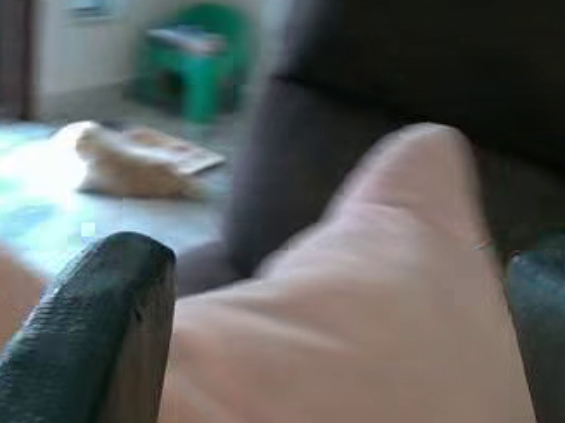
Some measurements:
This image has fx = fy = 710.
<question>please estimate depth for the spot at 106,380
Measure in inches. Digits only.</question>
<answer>2.6</answer>
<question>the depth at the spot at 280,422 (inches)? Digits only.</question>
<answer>7.8</answer>
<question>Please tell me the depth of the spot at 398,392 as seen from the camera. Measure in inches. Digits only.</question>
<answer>9.9</answer>
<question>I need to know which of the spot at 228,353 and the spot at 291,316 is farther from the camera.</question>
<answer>spot at 291,316</answer>
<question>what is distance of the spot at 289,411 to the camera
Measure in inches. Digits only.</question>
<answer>8.1</answer>
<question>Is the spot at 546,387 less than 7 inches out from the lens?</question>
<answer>Yep</answer>
